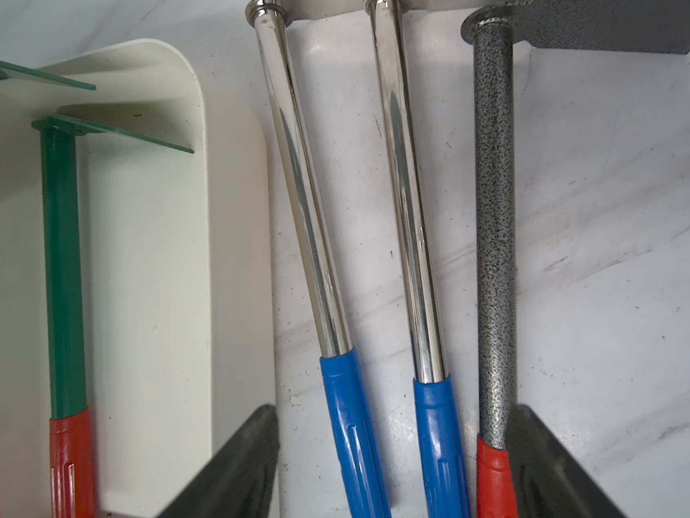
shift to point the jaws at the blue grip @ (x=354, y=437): left 2.7cm, down 12.4cm
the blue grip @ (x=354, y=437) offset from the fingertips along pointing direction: 8.0cm
